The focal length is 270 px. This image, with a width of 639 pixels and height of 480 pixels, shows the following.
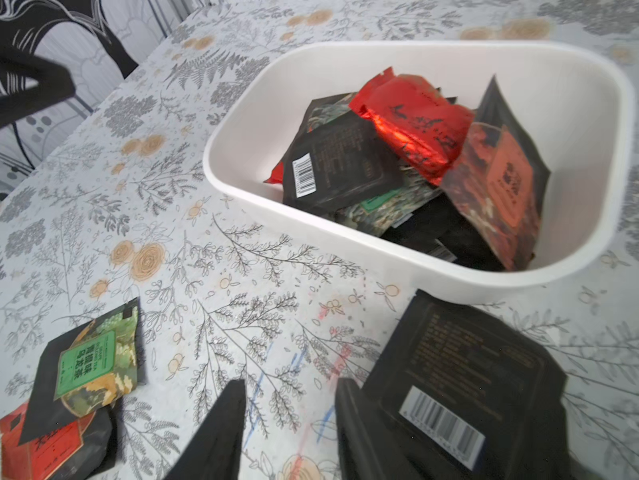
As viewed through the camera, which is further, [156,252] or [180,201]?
[180,201]

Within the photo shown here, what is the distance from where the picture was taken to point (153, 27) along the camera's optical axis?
1.775 feet

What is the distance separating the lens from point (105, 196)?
0.32 m

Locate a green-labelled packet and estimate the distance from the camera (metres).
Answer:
(93, 365), 0.195 metres

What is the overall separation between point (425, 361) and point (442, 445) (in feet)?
0.12

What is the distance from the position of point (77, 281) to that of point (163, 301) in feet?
0.40

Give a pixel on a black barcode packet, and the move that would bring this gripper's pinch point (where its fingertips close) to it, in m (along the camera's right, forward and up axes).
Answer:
(462, 374), offset (0.087, 0.062, -0.018)

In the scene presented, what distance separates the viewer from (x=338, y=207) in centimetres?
19.6

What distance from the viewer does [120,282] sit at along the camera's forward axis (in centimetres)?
24.6

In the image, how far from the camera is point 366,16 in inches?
14.73

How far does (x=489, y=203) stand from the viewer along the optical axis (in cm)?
15.2

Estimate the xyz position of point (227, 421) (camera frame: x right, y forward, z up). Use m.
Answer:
(-0.025, 0.070, -0.046)

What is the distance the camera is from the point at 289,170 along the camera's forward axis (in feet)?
0.74

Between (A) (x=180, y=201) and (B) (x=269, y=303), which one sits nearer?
(B) (x=269, y=303)

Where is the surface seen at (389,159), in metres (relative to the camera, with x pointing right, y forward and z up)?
(0.047, 0.191, 0.051)

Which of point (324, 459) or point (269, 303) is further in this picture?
point (269, 303)

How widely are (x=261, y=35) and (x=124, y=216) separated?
0.34m

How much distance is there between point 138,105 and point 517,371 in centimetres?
54.5

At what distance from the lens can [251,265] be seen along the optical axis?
22.7 centimetres
